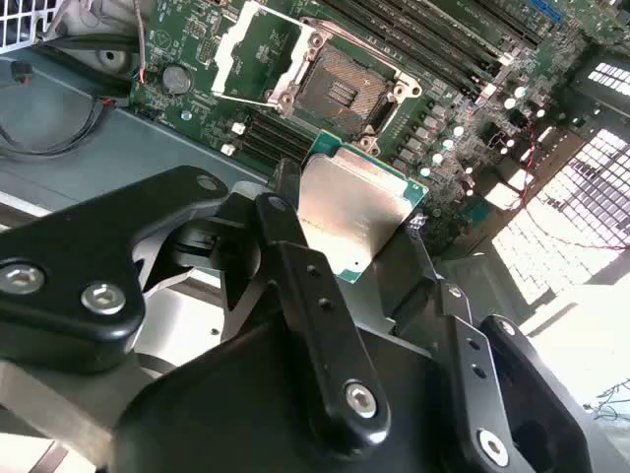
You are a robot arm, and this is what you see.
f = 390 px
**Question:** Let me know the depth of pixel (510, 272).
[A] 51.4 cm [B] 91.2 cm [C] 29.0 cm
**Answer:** [C]

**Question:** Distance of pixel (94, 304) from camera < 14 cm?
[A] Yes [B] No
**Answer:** [A]

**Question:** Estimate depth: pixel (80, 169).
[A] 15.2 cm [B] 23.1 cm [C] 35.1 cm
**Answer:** [B]

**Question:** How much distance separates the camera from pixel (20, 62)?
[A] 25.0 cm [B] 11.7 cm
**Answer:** [A]

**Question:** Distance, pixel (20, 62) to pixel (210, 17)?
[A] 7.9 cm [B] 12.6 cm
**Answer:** [B]

